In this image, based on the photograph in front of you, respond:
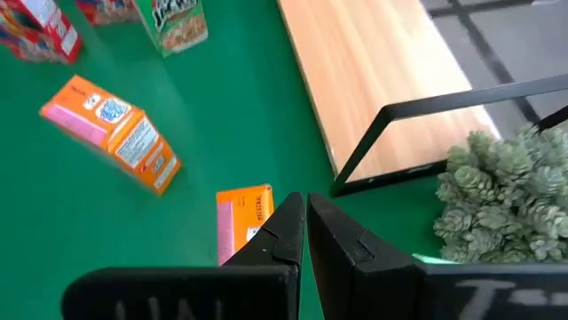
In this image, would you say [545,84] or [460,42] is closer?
[545,84]

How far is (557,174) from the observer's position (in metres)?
0.205

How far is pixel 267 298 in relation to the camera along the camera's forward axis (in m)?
0.035

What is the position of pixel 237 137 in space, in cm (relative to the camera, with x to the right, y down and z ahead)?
(-5.4, -2.6, 35.7)

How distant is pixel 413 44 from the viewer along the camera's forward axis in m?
0.372

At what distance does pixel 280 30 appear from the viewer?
17.02 inches

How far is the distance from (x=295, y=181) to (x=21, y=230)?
0.973ft

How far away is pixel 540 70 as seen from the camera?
57.88 inches

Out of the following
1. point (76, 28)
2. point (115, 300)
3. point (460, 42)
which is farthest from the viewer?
point (460, 42)

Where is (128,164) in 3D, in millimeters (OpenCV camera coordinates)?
(-128, 5, 242)

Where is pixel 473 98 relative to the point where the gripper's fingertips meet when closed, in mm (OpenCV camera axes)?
(108, -56, 69)

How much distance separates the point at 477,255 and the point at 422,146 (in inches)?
4.81

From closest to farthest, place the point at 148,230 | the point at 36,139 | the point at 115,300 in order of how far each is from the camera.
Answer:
the point at 115,300 < the point at 148,230 < the point at 36,139

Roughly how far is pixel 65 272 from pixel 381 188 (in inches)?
13.62

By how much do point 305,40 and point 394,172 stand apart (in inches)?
7.80

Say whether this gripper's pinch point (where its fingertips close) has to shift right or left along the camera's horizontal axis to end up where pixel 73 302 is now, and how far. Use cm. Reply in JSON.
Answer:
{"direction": "left", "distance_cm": 3.6}

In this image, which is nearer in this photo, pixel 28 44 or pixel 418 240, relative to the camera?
pixel 418 240

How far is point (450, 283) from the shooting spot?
35 mm

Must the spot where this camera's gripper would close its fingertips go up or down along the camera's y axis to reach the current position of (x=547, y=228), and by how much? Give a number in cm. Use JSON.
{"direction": "down", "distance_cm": 2.9}

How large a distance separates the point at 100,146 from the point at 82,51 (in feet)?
0.901

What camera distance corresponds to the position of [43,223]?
0.307 m

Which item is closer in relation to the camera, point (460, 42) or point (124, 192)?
point (124, 192)

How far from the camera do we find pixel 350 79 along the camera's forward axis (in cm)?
34.6

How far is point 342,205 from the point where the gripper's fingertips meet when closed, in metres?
0.230

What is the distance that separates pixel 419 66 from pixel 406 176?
0.467 ft

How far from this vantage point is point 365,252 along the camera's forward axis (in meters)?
0.063

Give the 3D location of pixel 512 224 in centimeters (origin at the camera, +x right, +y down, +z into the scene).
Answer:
(17.5, 4.9, 21.7)
